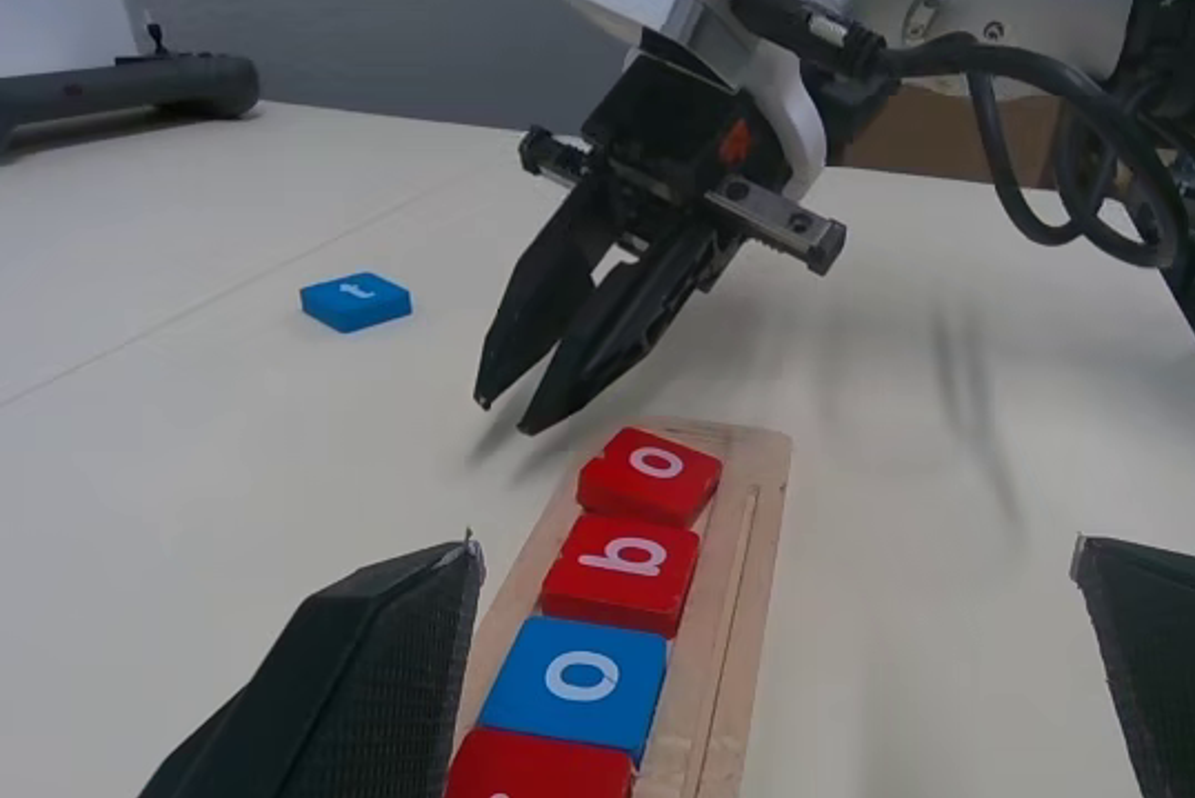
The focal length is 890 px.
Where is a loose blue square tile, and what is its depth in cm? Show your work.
Location: (356, 301)
Endpoints: (307, 313), (407, 290)
Size in pixels = sqrt((407 - 307)^2 + (313 - 290)^2) = 103 px
True size ≈ 3.8 cm
Depth = focal length * true size / size in pixels = 890 * 3.8 / 103 = 32.8 cm
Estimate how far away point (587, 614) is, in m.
0.192
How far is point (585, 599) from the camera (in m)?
0.192
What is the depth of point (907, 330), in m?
0.358
